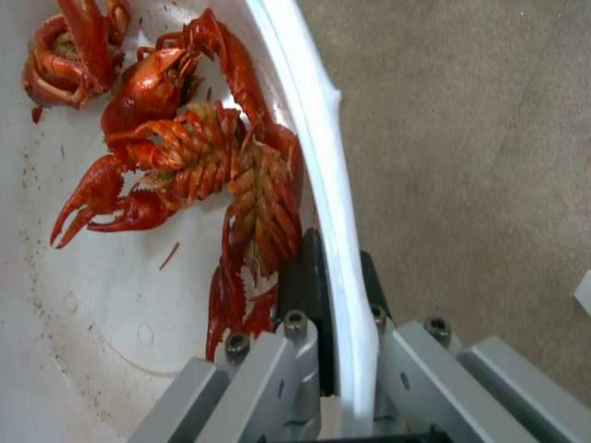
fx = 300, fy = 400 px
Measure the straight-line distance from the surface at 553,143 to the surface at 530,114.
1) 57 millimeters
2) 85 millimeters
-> 1
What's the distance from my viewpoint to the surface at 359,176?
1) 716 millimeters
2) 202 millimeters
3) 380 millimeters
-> 1
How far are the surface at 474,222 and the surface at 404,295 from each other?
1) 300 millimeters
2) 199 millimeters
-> 2
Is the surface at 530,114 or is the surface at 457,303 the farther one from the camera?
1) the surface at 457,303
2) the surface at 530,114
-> 1
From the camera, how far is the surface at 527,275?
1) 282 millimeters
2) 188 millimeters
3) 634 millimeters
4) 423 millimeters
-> 3
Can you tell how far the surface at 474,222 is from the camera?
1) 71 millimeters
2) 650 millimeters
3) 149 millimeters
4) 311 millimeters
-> 2
